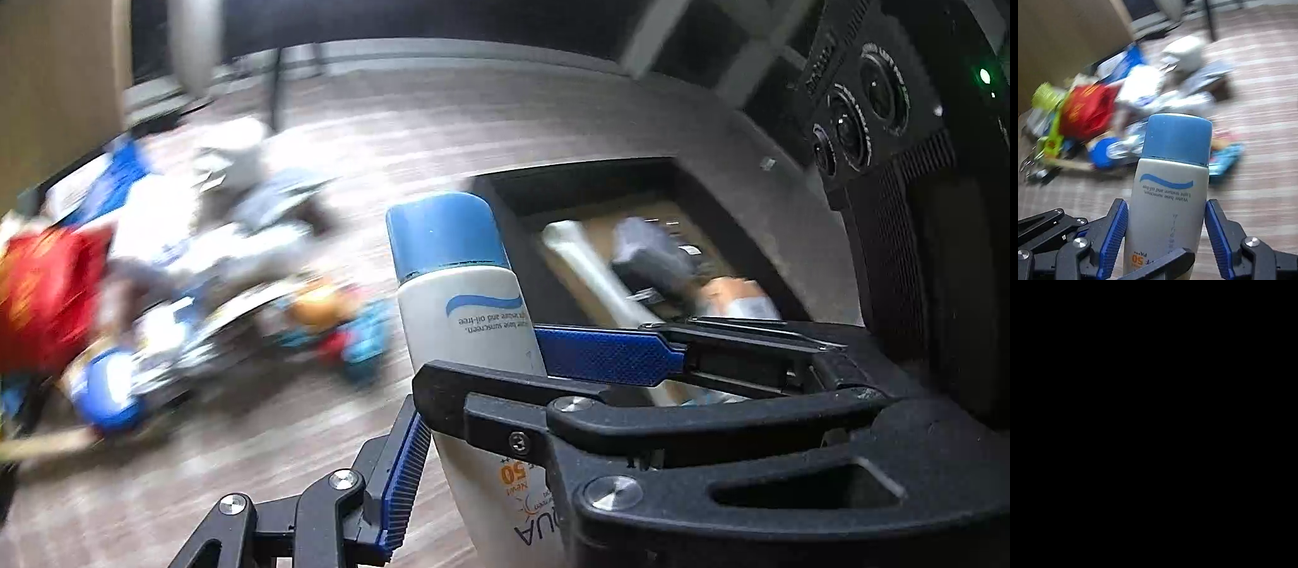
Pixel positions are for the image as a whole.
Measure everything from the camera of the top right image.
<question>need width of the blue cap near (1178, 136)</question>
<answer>Somewhere near 2.6 cm.</answer>
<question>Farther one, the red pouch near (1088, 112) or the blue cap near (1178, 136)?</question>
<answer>The red pouch, it's more distant.</answer>
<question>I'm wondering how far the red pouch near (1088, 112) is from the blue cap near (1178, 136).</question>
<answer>It's about 23.3 cm.</answer>
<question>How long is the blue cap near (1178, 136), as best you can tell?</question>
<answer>3.8 cm, roughly.</answer>
